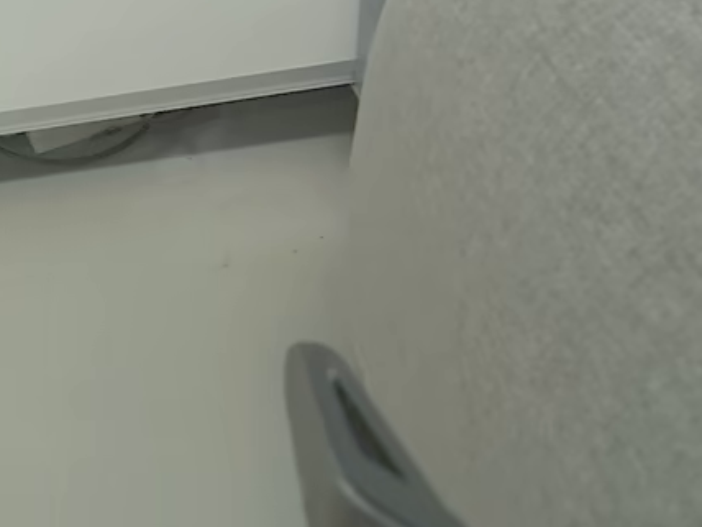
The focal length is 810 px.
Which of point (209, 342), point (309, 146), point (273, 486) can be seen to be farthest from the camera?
point (309, 146)

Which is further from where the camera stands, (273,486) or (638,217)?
(273,486)

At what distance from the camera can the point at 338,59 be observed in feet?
2.144

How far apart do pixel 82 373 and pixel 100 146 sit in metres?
0.251

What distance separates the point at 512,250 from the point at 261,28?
0.453 metres

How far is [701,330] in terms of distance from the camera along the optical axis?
0.504ft

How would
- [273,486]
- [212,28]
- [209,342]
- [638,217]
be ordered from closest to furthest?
[638,217], [273,486], [209,342], [212,28]

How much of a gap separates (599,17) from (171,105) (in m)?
0.481

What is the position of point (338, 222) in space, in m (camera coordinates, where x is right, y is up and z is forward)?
(-0.012, 0.031, 0.639)

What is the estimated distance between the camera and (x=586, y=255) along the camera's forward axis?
184mm

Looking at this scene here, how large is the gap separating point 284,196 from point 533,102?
0.457m

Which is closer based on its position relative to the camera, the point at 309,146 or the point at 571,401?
the point at 571,401

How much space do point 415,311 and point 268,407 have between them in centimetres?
25.0

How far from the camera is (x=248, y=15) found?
605 mm

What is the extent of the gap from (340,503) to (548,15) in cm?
16.6

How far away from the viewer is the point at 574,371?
0.181 m

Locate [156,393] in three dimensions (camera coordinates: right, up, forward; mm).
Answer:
(-125, -84, 509)

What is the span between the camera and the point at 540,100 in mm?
210

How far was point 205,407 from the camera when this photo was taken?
0.503m

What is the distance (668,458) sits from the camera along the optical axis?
15.3 centimetres

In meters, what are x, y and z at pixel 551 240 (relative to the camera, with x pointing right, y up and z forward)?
(0.043, 0.005, 0.195)

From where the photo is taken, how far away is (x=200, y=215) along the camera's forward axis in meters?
0.637

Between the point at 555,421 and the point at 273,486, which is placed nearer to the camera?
the point at 555,421
